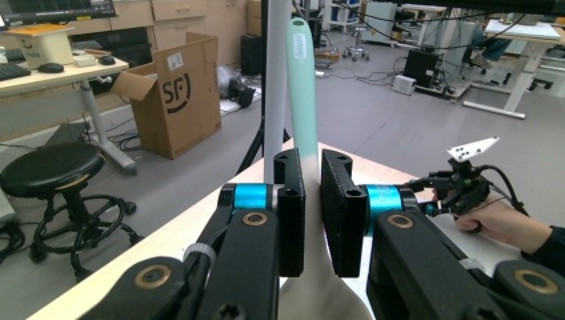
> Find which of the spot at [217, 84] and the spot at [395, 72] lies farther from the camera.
the spot at [395, 72]
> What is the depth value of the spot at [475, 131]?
about 2.40 m
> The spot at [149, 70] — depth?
about 1.79 m
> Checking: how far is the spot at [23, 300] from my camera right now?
about 1.04 m
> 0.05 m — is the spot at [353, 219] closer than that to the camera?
no
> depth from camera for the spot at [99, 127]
about 1.78 m
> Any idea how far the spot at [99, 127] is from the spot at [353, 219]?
about 2.07 m
